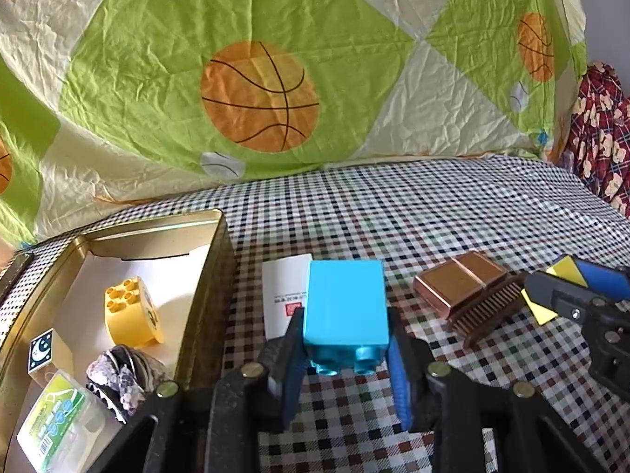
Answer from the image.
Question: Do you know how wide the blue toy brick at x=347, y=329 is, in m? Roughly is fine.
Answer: I'd put it at 0.03 meters.

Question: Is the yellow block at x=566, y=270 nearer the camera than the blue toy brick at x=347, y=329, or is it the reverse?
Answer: The blue toy brick is closest.

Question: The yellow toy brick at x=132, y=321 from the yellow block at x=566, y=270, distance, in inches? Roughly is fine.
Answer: Best guess: 10 inches.

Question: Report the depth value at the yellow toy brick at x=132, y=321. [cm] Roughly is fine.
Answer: Depth: 14 centimeters.

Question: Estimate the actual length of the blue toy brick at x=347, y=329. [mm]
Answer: Best guess, 44 millimeters.

